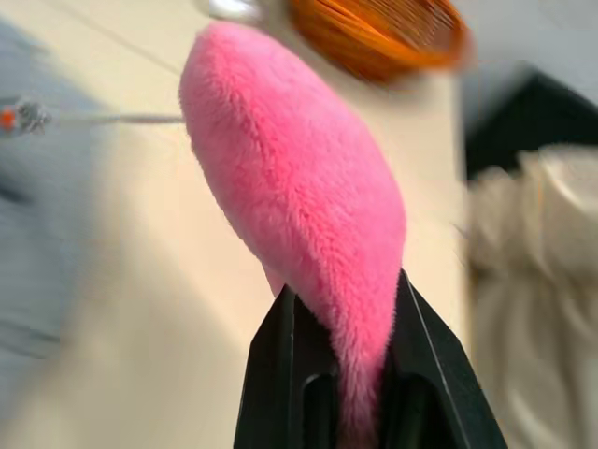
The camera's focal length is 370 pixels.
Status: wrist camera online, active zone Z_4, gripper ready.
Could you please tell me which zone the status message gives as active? The active zone is Z_4.
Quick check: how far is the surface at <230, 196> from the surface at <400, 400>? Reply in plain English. 4.3 centimeters
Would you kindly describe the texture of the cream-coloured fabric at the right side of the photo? Gathered and wrinkled
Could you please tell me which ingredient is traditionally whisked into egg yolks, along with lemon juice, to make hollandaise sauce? Melted butter
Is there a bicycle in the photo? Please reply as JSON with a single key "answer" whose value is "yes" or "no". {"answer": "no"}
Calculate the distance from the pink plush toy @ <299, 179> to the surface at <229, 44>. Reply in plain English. They're about 2.8 centimeters apart.
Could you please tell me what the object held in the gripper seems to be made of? It seems to be made of soft plush fabric.
